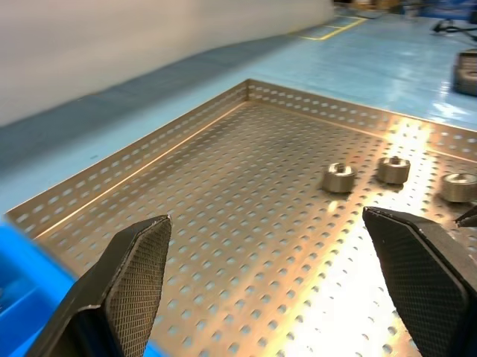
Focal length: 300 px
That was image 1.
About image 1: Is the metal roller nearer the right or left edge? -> Right
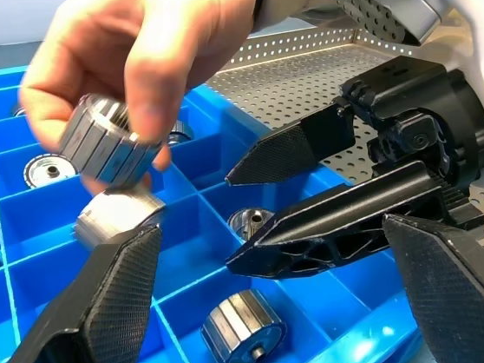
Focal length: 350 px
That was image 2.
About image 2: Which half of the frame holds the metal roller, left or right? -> Left
